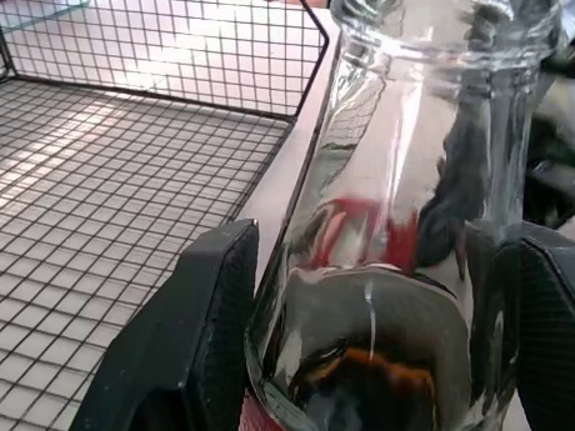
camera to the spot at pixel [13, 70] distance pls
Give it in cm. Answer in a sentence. The camera's distance to the spot at pixel [13, 70] comes out to 45.1 centimeters.
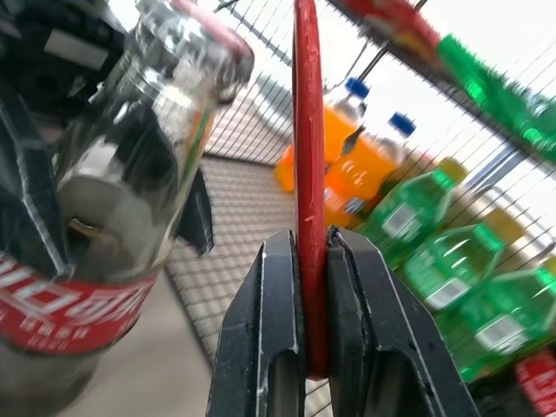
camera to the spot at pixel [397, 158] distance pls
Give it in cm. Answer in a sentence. The camera's distance to the spot at pixel [397, 158] comes out to 37.0 centimeters.
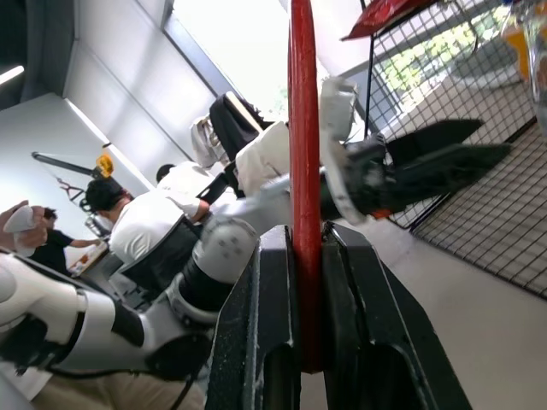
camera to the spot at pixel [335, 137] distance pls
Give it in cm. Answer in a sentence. The camera's distance to the spot at pixel [335, 137] comes out to 26.8 centimeters.
